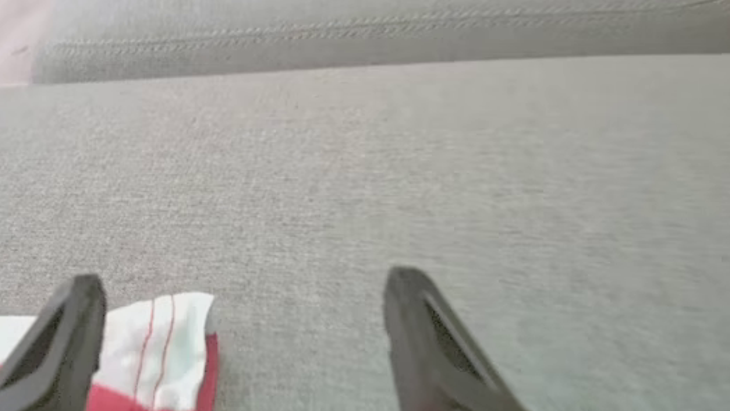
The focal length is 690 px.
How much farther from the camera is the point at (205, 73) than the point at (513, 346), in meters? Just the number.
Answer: 0.320
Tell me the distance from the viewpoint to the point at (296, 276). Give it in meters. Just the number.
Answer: 0.216
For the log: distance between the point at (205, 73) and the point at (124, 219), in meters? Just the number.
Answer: 0.294
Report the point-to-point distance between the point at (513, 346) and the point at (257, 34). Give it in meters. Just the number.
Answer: 0.374
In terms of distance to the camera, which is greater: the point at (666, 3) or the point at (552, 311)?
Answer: point at (666, 3)
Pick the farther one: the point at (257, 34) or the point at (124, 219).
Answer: point at (257, 34)
